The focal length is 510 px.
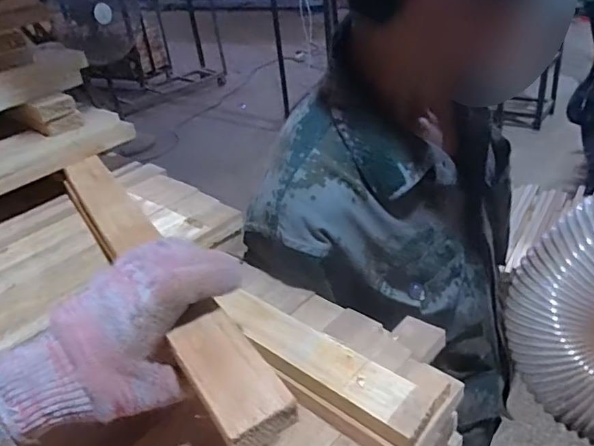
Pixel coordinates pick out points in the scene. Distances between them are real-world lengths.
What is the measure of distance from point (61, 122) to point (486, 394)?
668 millimetres

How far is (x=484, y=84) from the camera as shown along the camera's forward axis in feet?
1.710

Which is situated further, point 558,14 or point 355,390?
point 558,14

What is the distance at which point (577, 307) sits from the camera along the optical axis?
63.4 cm

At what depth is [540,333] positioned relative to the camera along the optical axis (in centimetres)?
67.5

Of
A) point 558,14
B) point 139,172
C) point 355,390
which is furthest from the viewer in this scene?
point 139,172

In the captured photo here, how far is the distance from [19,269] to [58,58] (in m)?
0.283

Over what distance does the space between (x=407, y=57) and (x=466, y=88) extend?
0.087 m

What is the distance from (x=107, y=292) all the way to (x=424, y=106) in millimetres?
358

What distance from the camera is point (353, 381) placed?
37.9 cm

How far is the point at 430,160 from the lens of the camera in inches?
20.29

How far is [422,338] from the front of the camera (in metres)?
0.481

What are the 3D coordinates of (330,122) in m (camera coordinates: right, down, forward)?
(0.034, -0.102, 0.511)

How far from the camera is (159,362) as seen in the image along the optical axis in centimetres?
35.2

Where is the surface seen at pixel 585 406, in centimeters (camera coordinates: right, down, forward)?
(35.9, 22.8, 62.8)

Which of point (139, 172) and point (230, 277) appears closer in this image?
point (230, 277)

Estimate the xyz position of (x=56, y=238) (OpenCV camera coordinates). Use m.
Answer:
(-0.254, 0.016, 0.543)

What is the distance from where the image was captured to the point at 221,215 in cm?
54.6

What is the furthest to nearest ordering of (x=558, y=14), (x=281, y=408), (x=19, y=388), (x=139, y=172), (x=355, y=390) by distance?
(x=139, y=172)
(x=558, y=14)
(x=355, y=390)
(x=19, y=388)
(x=281, y=408)

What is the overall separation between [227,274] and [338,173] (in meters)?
0.199

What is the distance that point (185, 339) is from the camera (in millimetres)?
333

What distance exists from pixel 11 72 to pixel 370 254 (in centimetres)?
44.8

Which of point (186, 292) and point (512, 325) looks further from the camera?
point (512, 325)
